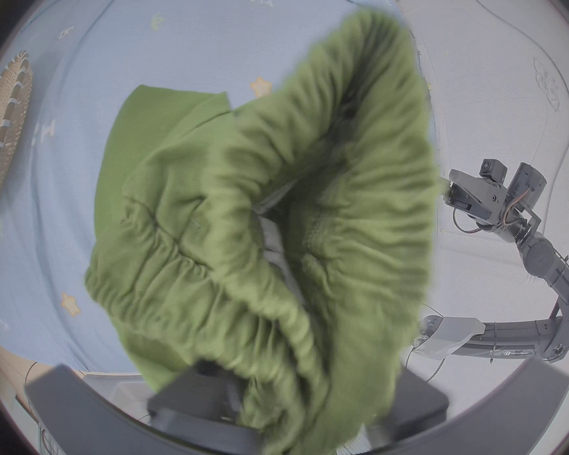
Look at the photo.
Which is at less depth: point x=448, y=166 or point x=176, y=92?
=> point x=176, y=92
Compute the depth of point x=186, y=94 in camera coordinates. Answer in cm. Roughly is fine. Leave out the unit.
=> 15
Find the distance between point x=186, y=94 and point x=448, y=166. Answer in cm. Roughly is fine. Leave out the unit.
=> 86
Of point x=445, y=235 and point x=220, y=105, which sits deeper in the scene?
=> point x=445, y=235
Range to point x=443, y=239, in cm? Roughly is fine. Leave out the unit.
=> 56
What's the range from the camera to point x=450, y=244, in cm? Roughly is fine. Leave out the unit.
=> 52
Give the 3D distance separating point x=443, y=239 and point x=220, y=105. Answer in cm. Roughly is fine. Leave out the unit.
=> 87
